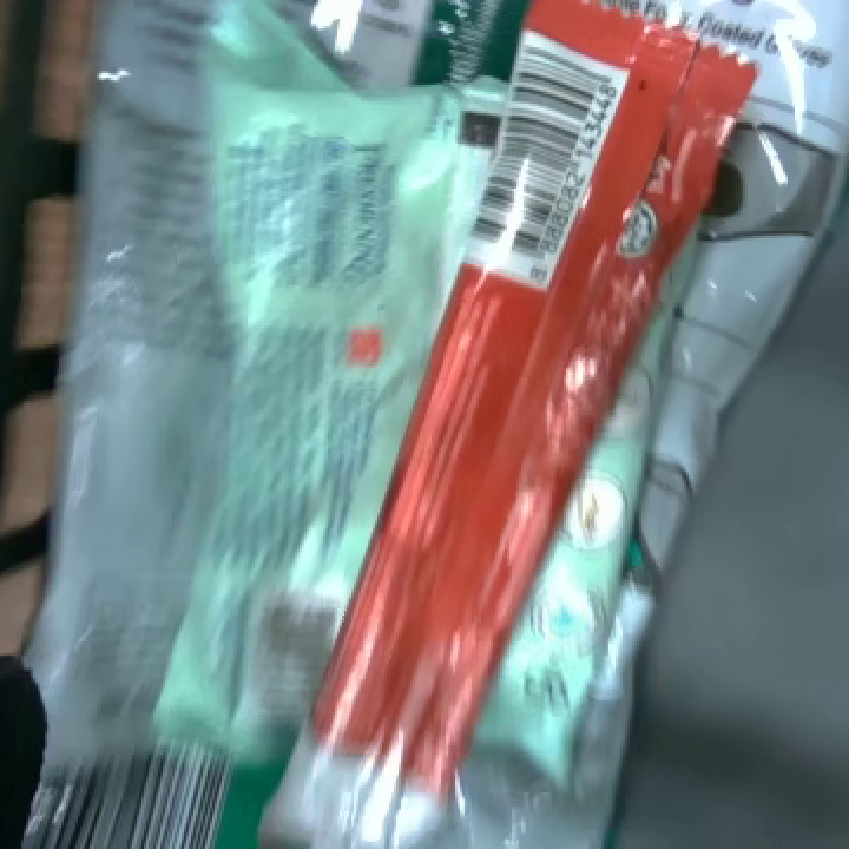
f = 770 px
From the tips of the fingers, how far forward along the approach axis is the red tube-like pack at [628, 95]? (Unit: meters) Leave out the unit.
0.053
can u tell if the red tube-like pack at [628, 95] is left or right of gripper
right
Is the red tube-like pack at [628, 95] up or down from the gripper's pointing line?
up
